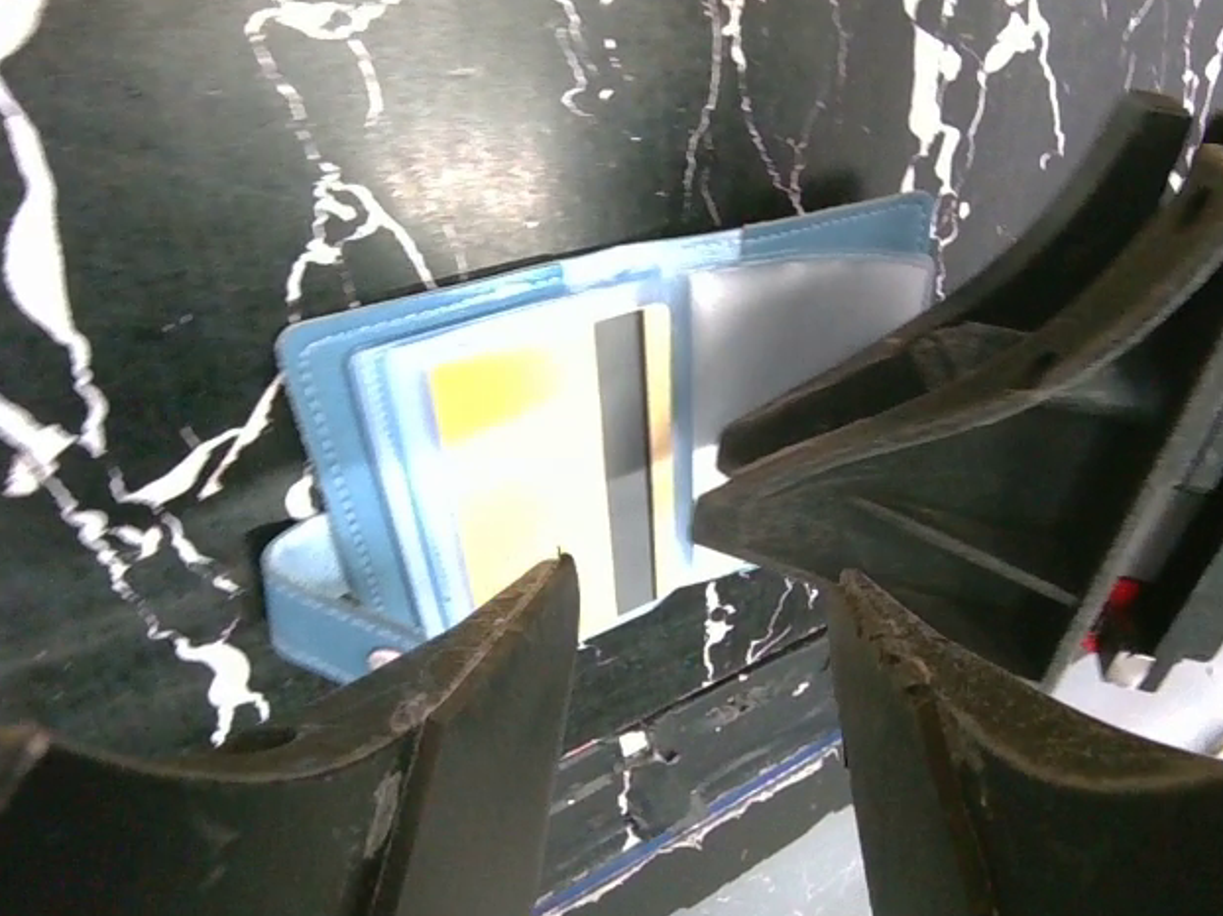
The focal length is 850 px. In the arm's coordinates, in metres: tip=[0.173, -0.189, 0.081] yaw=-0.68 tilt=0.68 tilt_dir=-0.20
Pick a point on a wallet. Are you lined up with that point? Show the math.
Wallet: pixel (520, 398)
Where the gripper would land if lowered straight down: (548, 430)
Gap right in the picture ≈ -0.005 m
Gap up in the picture ≈ 0.010 m
Picture right, in the arm's axes = (cos(yaw), sin(yaw)) = (cos(-0.68), sin(-0.68)) = (0.778, -0.629)
Picture up, in the arm's axes = (-sin(yaw), cos(yaw)) = (0.629, 0.778)
Move = gap right * picture right + gap up * picture up = -0.005 * (0.778, -0.629) + 0.010 * (0.629, 0.778) = (0.002, 0.011) m
Target = tip + move = (0.173, -0.189) + (0.002, 0.011) = (0.175, -0.178) m
Distance to move = sqrt(0.002^2 + 0.011^2) = 0.011 m
Lined up (within 0.02 m)? 0.011 < 0.02, so yes
